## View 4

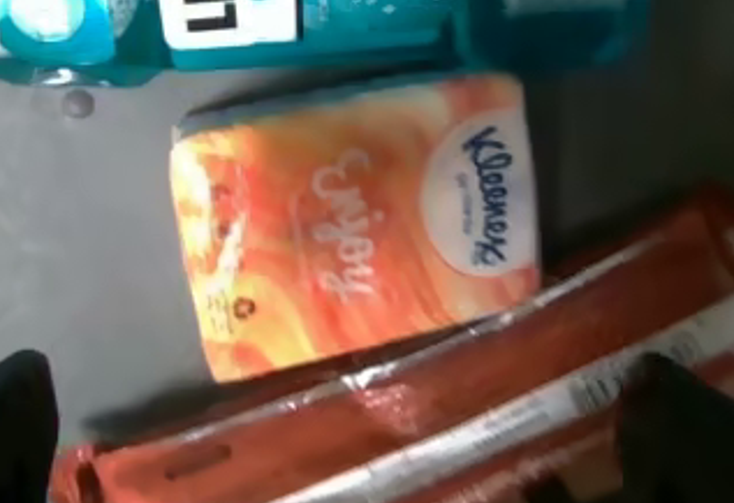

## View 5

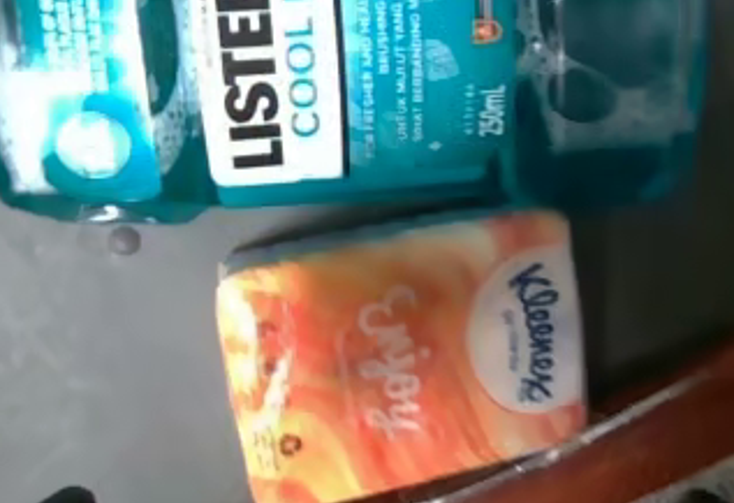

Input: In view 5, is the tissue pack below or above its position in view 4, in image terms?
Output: below
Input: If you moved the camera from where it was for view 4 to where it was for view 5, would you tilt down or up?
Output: up
